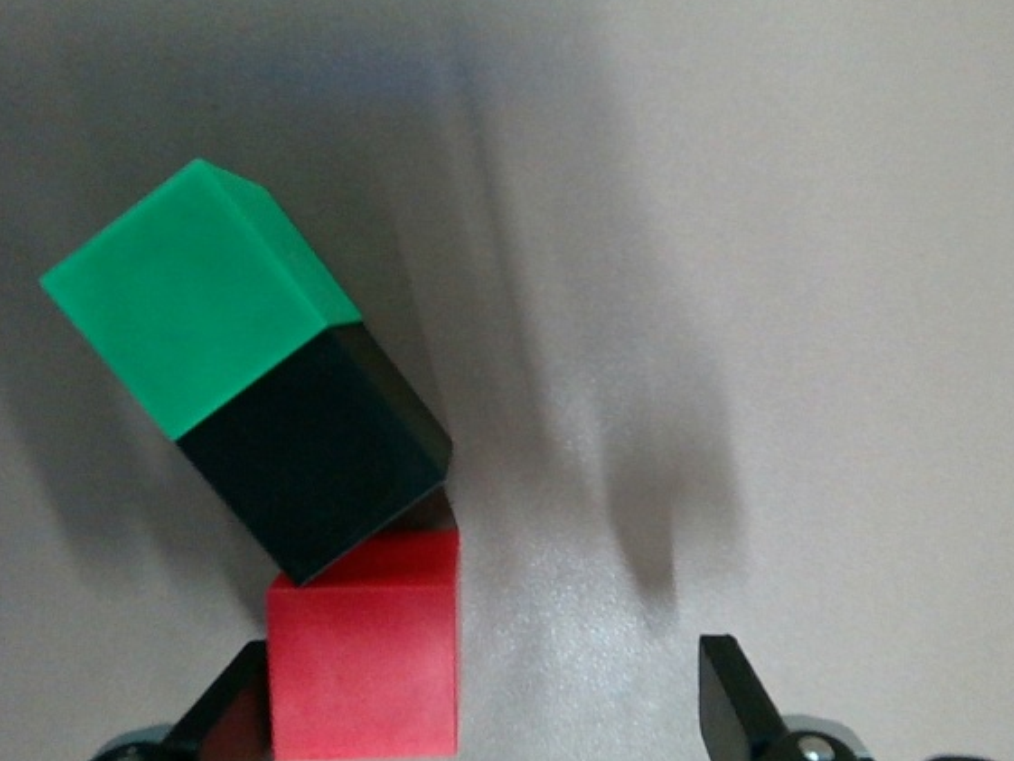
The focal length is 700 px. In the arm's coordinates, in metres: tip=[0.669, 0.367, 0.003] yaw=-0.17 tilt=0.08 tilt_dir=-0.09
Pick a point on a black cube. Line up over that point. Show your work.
Black cube: at (319, 456)
Where the gripper would land: (493, 644)
Error right in the image: about -0.031 m
Error up in the image: about 0.054 m
Image right, in the arm's axes = (cos(yaw), sin(yaw)) = (cos(-0.17), sin(-0.17)) = (0.986, -0.169)
Image up, in the arm's axes = (-sin(yaw), cos(yaw)) = (0.169, 0.986)
Move = error right * image right + error up * image up = -0.031 * (0.986, -0.169) + 0.054 * (0.169, 0.986) = (-0.021, 0.058) m
Target = tip + move = (0.669, 0.367) + (-0.021, 0.058) = (0.648, 0.425) m
Distance to move = sqrt((-0.021)^2 + 0.058^2) = 0.062 m
Lined up to begin with (within 0.02 m)? 0.062 >= 0.02, so no
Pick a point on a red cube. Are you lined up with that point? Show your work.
Red cube: at (364, 666)
Where the gripper would land: (493, 644)
Error right in the image: about -0.025 m
Error up in the image: about 0.013 m, after correcting for the viewing angle (in raw pixels, the point is below the landing spot)
Image right, in the arm's axes = (cos(yaw), sin(yaw)) = (cos(-0.17), sin(-0.17)) = (0.986, -0.169)
Image up, in the arm's axes = (-sin(yaw), cos(yaw)) = (0.169, 0.986)
Move = error right * image right + error up * image up = -0.025 * (0.986, -0.169) + 0.013 * (0.169, 0.986) = (-0.022, 0.017) m
Target = tip + move = (0.669, 0.367) + (-0.022, 0.017) = (0.647, 0.384) m
Distance to move = sqrt((-0.022)^2 + 0.017^2) = 0.028 m
Lined up (within 0.02 m)? 0.028 >= 0.02, so no
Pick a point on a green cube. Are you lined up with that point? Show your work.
Green cube: at (192, 304)
Where the gripper would land: (493, 644)
Error right in the image: about -0.050 m
Error up in the image: about 0.080 m
Image right, in the arm's axes = (cos(yaw), sin(yaw)) = (cos(-0.17), sin(-0.17)) = (0.986, -0.169)
Image up, in the arm's axes = (-sin(yaw), cos(yaw)) = (0.169, 0.986)
Move = error right * image right + error up * image up = -0.050 * (0.986, -0.169) + 0.080 * (0.169, 0.986) = (-0.036, 0.087) m
Target = tip + move = (0.669, 0.367) + (-0.036, 0.087) = (0.633, 0.454) m
Distance to move = sqrt((-0.036)^2 + 0.087^2) = 0.094 m
Lined up (within 0.02 m)? 0.094 >= 0.02, so no
